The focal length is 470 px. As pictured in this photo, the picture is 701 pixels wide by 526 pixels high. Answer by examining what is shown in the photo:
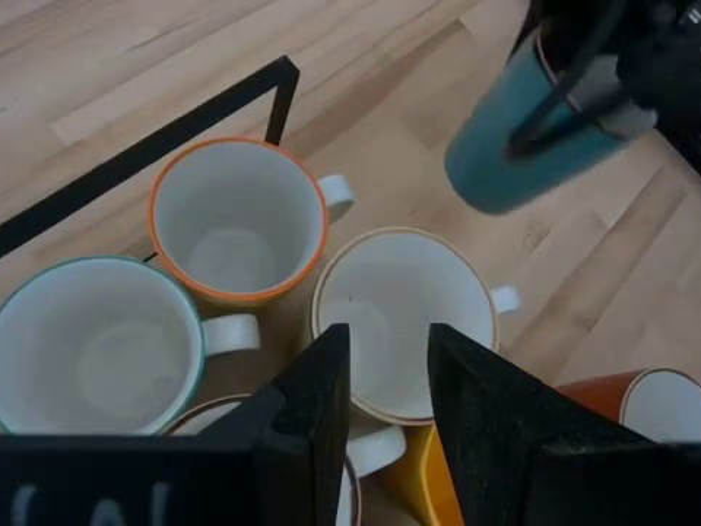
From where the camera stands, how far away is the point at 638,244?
504mm

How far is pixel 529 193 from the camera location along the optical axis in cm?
30.6

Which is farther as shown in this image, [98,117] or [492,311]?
[98,117]

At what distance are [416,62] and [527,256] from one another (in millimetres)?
228

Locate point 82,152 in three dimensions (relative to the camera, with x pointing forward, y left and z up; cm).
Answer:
(36.1, 20.5, 8.4)

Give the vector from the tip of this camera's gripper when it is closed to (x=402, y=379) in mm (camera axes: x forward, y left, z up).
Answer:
(108, -13, -33)

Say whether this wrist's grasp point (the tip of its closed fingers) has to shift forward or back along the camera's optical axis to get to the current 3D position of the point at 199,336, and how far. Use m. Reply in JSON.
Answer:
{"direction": "forward", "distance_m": 0.100}

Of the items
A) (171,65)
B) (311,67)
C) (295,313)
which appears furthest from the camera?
(311,67)

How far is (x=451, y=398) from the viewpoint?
0.087 m

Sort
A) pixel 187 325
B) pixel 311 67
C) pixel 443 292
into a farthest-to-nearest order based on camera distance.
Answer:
pixel 311 67 > pixel 443 292 > pixel 187 325

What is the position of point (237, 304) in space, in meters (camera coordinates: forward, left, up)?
(0.221, 0.053, -0.019)

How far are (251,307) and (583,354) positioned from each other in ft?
1.149

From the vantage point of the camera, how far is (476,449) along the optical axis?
76 millimetres

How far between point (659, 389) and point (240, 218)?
11.88 inches

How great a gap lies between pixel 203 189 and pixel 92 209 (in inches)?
5.90

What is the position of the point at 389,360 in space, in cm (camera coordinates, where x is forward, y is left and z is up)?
(21.9, -1.8, -4.5)

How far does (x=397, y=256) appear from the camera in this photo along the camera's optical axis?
23.5 centimetres

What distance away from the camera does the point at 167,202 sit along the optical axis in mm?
229

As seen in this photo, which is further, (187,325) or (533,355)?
(533,355)

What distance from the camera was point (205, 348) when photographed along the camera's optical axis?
219mm

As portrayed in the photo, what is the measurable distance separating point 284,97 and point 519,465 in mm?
229

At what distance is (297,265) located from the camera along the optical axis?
0.247 metres

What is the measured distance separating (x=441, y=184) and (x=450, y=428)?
38.5 cm

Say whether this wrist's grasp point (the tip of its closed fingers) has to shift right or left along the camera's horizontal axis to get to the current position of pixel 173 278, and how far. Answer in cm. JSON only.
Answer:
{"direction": "left", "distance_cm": 9.2}

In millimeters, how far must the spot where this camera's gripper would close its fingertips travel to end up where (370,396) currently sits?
109

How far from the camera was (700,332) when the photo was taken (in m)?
0.493
